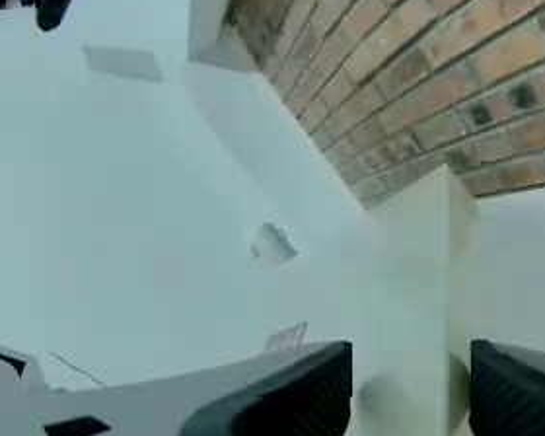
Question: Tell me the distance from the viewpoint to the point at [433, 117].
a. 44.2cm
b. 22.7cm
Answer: a

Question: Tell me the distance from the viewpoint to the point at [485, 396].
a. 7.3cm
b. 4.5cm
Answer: a

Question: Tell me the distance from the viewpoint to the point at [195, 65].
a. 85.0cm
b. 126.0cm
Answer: a

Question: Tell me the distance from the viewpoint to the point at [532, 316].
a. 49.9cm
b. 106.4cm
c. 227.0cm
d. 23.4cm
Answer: d

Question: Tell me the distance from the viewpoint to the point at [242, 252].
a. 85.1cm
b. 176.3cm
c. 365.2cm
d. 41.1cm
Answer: a

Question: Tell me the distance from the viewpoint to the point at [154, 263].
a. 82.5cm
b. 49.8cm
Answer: a

